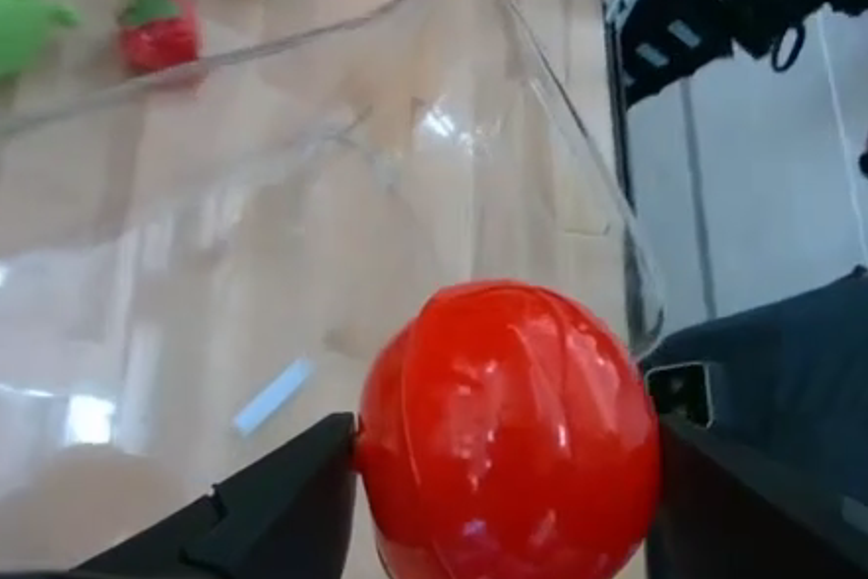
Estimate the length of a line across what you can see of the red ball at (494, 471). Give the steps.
Real size ≈ 4.8 cm
Edges: (381, 566), (628, 360)
Size in pixels = √((628 − 381)² + (566 − 360)²) = 322 px
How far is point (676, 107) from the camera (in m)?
2.408
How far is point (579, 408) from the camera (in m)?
0.087
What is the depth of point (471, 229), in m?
0.365
